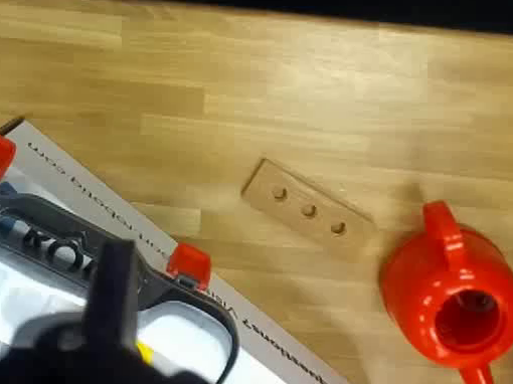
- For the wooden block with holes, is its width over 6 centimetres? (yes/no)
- No
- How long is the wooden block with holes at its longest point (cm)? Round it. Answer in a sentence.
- The physical length of the wooden block with holes comes to roughly 12 centimetres.
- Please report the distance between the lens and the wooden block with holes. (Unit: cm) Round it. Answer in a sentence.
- The distance from the camera to the wooden block with holes is 65 centimetres.
